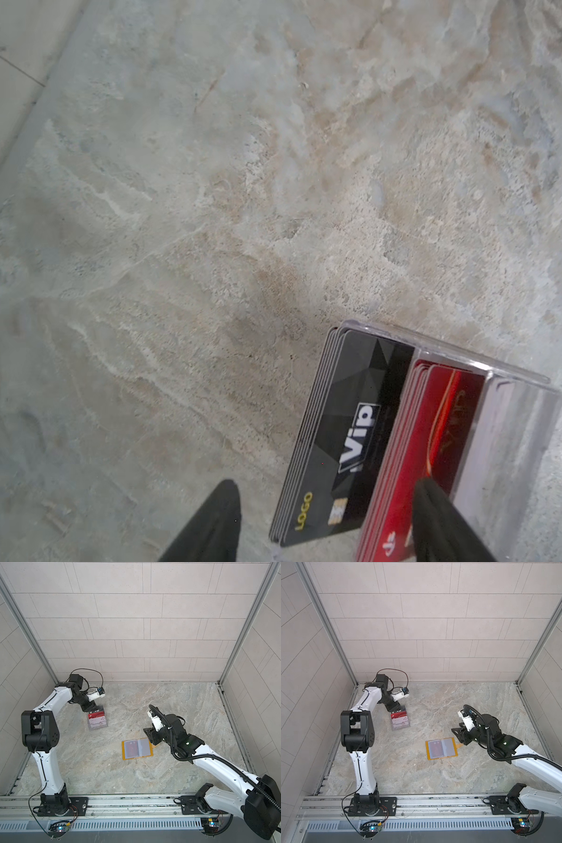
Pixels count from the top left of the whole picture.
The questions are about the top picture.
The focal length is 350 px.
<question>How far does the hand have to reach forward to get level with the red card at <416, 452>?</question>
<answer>Around 43 millimeters forward.</answer>
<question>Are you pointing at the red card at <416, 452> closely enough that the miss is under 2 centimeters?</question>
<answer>No</answer>
